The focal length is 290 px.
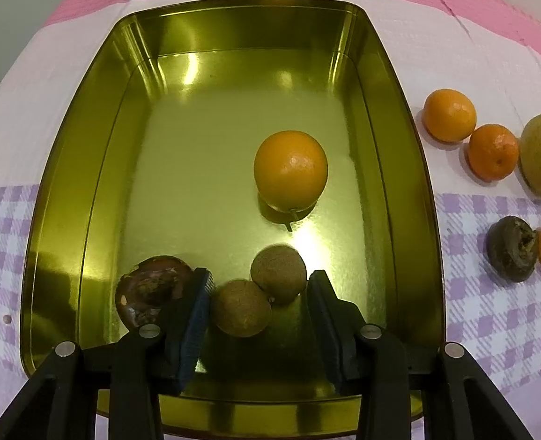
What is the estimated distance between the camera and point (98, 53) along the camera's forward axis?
13.2cm

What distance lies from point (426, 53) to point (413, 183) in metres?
0.17

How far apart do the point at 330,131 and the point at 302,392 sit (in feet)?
0.48

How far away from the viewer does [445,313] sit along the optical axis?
8.8 centimetres

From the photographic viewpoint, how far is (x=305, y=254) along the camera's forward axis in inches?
5.69

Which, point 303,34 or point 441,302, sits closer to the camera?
point 441,302

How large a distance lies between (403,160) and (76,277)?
0.593 ft

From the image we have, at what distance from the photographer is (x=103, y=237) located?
0.475ft

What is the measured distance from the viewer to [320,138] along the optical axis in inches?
6.53

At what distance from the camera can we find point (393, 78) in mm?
123

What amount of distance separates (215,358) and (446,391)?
10.5 centimetres

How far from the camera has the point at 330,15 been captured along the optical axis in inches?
6.17

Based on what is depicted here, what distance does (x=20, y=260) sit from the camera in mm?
138

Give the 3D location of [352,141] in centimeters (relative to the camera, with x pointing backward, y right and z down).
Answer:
(-16.5, 5.0, -4.7)

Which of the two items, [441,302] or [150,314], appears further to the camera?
[150,314]

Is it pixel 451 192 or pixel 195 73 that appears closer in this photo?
pixel 451 192

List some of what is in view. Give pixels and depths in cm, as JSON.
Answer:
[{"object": "gold tin", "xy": [420, 184], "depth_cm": 10.9}]

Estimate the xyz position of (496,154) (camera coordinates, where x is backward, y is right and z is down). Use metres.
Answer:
(-0.135, 0.141, -0.037)
